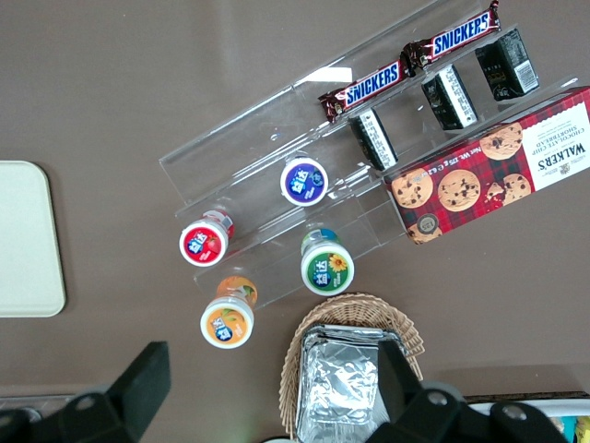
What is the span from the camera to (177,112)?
549 millimetres

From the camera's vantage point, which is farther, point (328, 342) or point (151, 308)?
point (151, 308)

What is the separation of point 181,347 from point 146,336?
0.216 feet

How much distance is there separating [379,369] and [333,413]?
1.670ft

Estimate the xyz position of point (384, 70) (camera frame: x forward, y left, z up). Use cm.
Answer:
(42.2, -9.7, 17.0)

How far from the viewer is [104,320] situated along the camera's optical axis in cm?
62.2

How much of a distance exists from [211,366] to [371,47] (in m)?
0.577

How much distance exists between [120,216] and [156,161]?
108 millimetres

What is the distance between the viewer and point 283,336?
0.628 metres

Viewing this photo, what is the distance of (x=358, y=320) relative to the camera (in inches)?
24.03

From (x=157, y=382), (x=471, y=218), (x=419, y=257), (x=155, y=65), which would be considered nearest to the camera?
(x=157, y=382)

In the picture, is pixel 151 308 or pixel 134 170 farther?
pixel 151 308

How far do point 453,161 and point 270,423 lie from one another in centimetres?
55.2

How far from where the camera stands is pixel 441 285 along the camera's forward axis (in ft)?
2.016

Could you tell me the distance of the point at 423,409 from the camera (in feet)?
0.314

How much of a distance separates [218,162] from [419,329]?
17.27 inches

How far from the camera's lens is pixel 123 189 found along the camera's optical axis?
0.571 m

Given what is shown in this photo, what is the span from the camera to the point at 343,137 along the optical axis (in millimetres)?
560

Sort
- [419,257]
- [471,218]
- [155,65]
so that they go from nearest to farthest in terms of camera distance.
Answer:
1. [471,218]
2. [155,65]
3. [419,257]

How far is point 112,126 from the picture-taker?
0.551 metres

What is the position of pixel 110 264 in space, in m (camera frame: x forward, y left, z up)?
(0.598, 0.310, -0.074)

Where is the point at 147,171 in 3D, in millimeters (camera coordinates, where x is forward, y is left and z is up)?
(565, 235, 73)

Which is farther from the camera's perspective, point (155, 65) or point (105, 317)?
point (105, 317)
